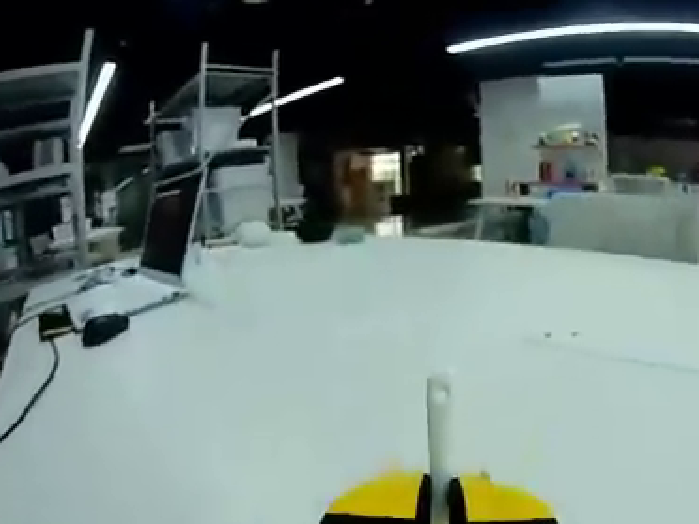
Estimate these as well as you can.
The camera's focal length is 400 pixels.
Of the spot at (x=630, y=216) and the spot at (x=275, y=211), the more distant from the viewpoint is the spot at (x=275, y=211).
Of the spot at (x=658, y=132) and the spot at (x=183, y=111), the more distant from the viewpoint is the spot at (x=658, y=132).
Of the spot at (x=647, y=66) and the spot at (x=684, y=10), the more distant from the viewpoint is the spot at (x=647, y=66).
